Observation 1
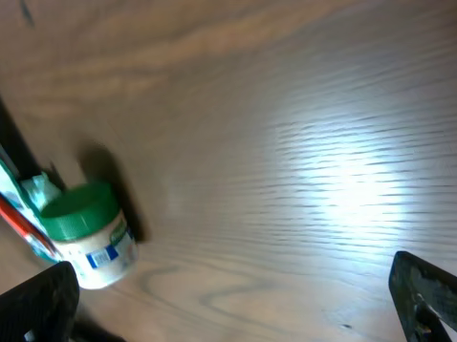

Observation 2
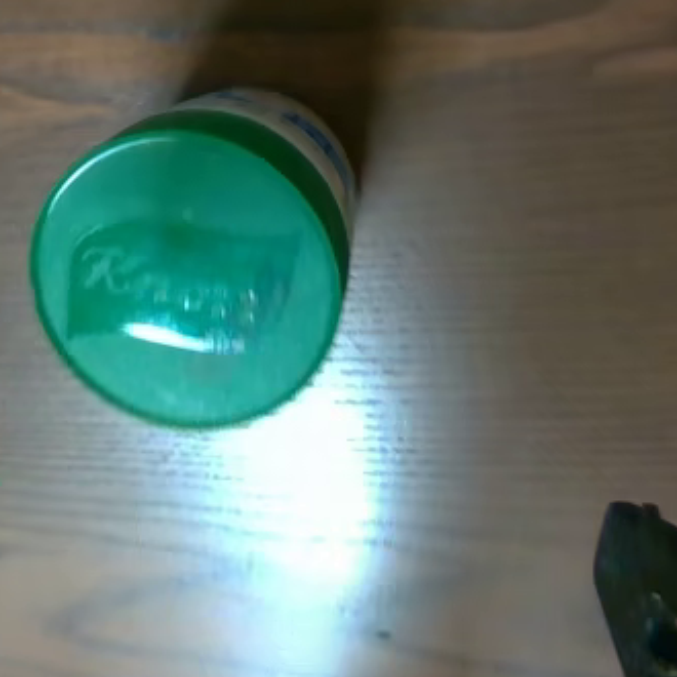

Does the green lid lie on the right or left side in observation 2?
left

